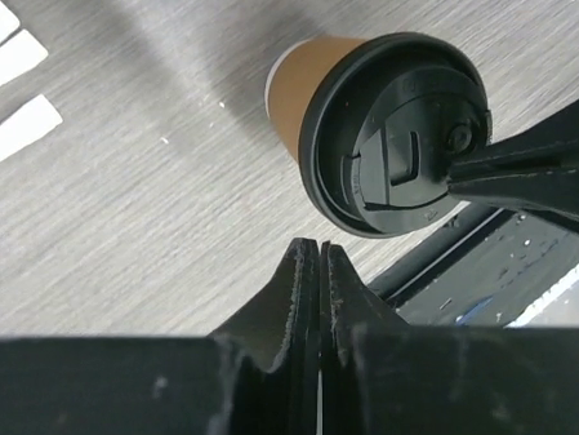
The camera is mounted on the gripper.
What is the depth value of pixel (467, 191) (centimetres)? roughly 19.2 cm
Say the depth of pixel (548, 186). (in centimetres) roughly 15.5 cm
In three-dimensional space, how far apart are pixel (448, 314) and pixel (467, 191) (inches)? roughly 9.8 in
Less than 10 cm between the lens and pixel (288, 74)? no
